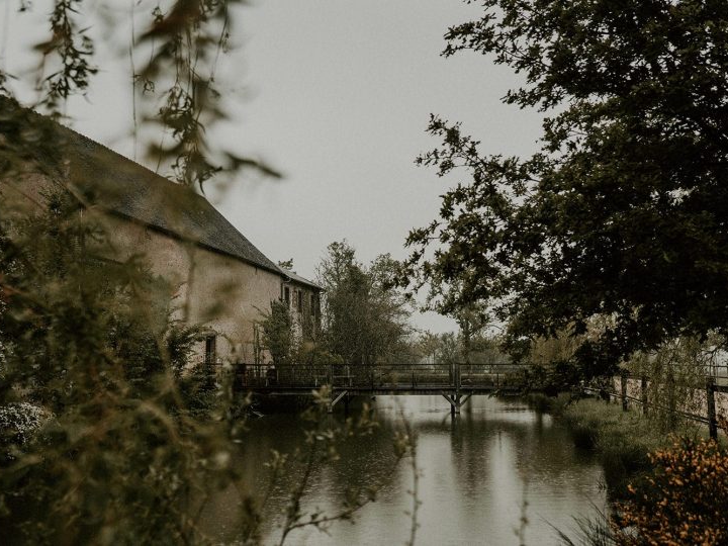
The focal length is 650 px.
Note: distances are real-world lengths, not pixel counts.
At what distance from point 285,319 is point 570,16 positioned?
24740 millimetres

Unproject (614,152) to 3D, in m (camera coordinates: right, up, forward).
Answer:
(2.79, 1.34, 7.19)

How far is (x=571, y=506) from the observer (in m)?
10.7

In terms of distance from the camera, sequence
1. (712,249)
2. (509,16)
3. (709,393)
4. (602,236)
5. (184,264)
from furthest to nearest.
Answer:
(709,393)
(509,16)
(602,236)
(712,249)
(184,264)

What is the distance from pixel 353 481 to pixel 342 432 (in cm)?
1124

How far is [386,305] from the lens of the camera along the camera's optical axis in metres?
33.6

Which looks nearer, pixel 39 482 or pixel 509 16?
pixel 39 482

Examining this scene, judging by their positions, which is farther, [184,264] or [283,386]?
[283,386]

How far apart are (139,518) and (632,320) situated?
263 inches

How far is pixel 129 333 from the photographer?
11.8ft

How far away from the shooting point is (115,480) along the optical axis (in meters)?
1.48

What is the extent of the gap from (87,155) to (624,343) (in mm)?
6880

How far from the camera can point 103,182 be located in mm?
1611

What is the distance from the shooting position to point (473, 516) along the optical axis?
10.6 metres

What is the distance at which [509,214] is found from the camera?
787 centimetres

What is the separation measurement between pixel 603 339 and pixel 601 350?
0.57ft

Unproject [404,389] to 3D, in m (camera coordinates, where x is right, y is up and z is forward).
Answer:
(1.56, -4.45, 24.64)

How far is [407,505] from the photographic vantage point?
37.1ft

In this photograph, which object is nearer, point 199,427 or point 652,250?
point 199,427

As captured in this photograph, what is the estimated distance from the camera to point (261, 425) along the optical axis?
21870 millimetres

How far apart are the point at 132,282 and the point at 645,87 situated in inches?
239

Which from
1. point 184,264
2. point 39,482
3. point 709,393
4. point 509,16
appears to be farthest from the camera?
point 709,393

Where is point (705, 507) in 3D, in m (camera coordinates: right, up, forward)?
(2.97, -2.04, 5.62)
